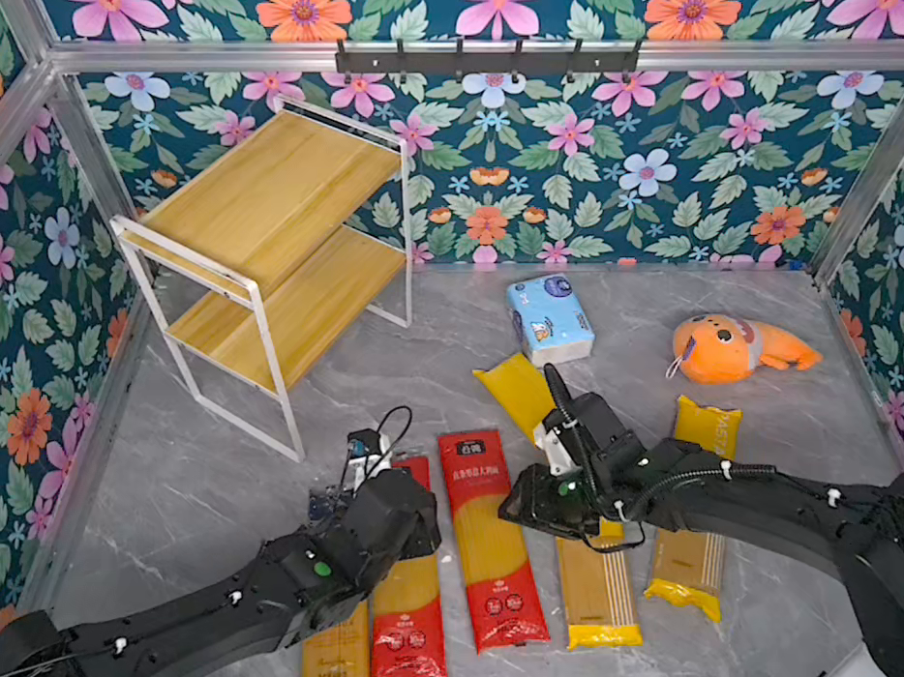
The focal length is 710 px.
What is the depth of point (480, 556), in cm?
89.3
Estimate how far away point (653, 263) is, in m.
1.255
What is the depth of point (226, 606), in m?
0.540
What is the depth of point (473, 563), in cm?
88.5
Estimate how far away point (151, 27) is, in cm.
92.9
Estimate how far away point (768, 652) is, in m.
0.843
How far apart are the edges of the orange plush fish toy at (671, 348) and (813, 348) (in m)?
0.236
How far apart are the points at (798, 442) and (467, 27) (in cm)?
74.1
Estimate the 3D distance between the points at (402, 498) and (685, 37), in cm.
71.8
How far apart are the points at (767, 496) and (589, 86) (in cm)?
66.2
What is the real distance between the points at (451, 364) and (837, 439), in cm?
57.2
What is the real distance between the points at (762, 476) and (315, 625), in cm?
39.6
